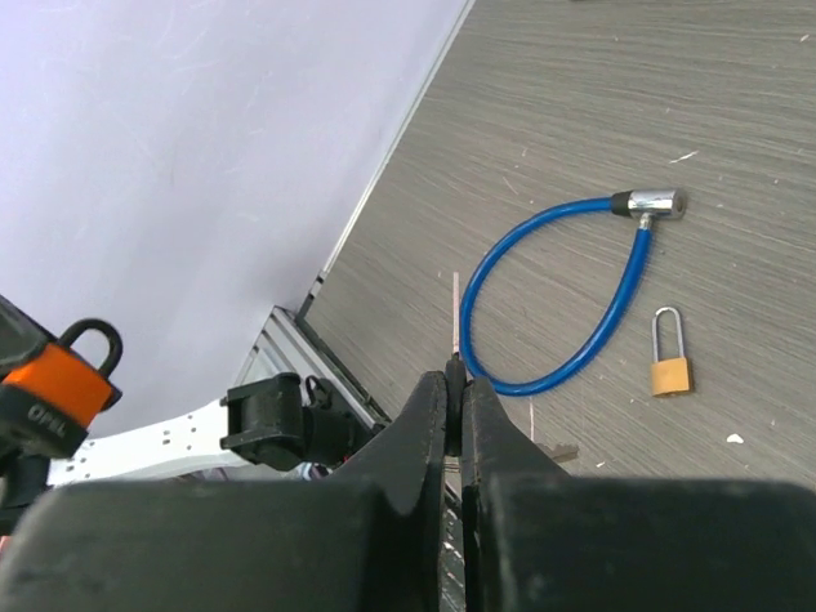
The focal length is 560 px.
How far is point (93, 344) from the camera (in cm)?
74.9
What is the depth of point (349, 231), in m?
0.81
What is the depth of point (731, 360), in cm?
40.8
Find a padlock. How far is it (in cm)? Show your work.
Position in the image: (40, 409)
Edge pixels: (30, 361), (96, 415)
Span in pixels = sqrt((96 - 30)^2 + (415 - 361)^2) = 85 px
True span: about 4.1 cm
Depth = focal length * true span / span in pixels = 560 * 4.1 / 85 = 27.0 cm
